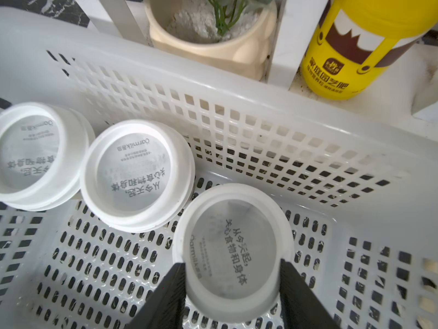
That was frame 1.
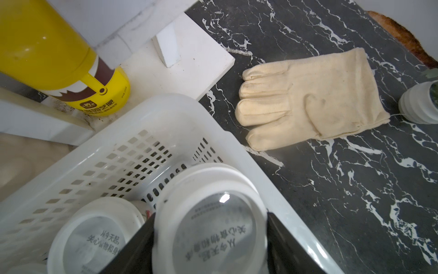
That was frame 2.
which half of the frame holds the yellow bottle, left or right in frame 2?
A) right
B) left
B

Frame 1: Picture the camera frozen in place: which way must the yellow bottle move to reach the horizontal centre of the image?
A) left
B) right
A

